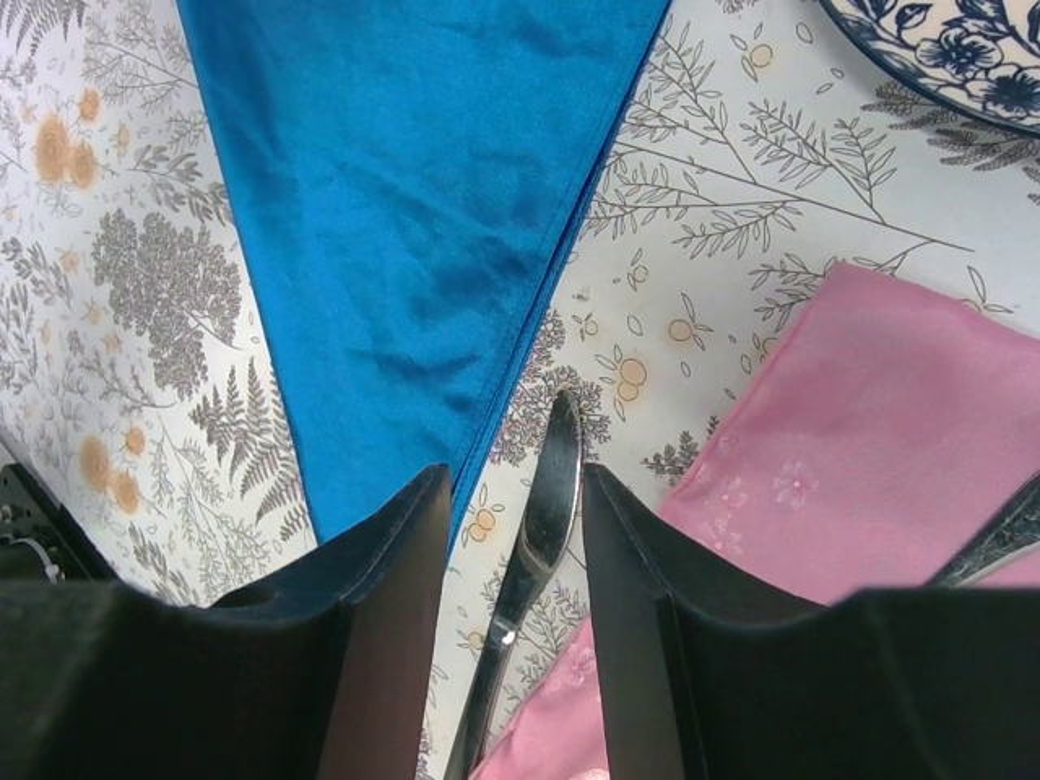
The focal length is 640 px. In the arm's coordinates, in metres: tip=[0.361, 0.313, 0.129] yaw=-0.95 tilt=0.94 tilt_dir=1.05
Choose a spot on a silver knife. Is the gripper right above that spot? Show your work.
Silver knife: at (550, 511)
Going straight down, the gripper lands at: (659, 435)
Error right in the image ~ -0.047 m
Error up in the image ~ -0.034 m
Image right, in the arm's axes = (cos(yaw), sin(yaw)) = (cos(-0.95), sin(-0.95)) = (0.582, -0.813)
Image up, in the arm's axes = (-sin(yaw), cos(yaw)) = (0.813, 0.582)
Move = error right * image right + error up * image up = -0.047 * (0.582, -0.813) + (-0.034) * (0.813, 0.582) = (-0.055, 0.018) m
Target = tip + move = (0.361, 0.313) + (-0.055, 0.018) = (0.306, 0.331) m
Length of the move = sqrt((-0.055)**2 + 0.018**2) = 0.058 m
Lined up (within 0.02 m)? 0.058 >= 0.02, so no
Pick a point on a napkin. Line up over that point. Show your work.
Napkin: at (879, 437)
Going straight down, the gripper lands at: (659, 435)
Error right in the image ~ 0.075 m
Error up in the image ~ 0.004 m
Image right, in the arm's axes = (cos(yaw), sin(yaw)) = (cos(-0.95), sin(-0.95)) = (0.582, -0.813)
Image up, in the arm's axes = (-sin(yaw), cos(yaw)) = (0.813, 0.582)
Move = error right * image right + error up * image up = 0.075 * (0.582, -0.813) + 0.004 * (0.813, 0.582) = (0.047, -0.059) m
Target = tip + move = (0.361, 0.313) + (0.047, -0.059) = (0.408, 0.254) m
Length of the move = sqrt(0.047**2 + (-0.059)**2) = 0.075 m
Lined up before the move (within 0.02 m)? 0.075 >= 0.02, so no
